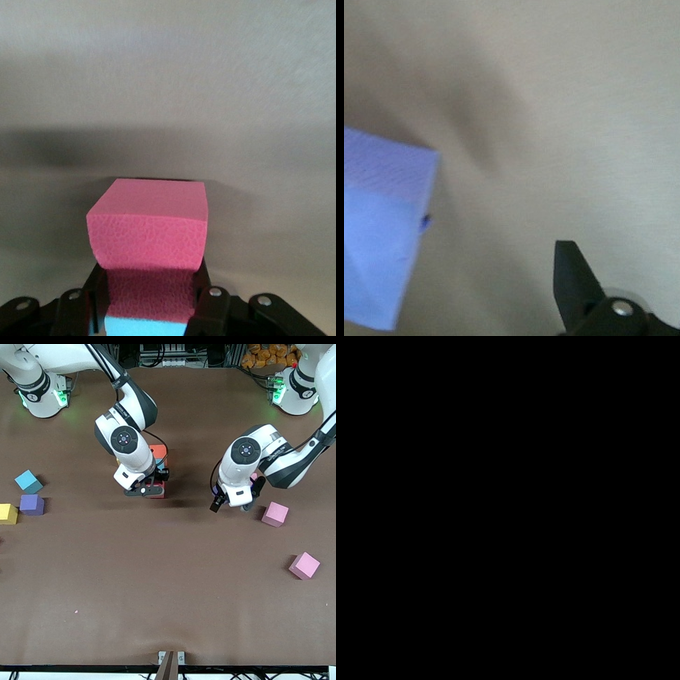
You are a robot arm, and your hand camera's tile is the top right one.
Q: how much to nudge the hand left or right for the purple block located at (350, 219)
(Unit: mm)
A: 33mm to the left or so.
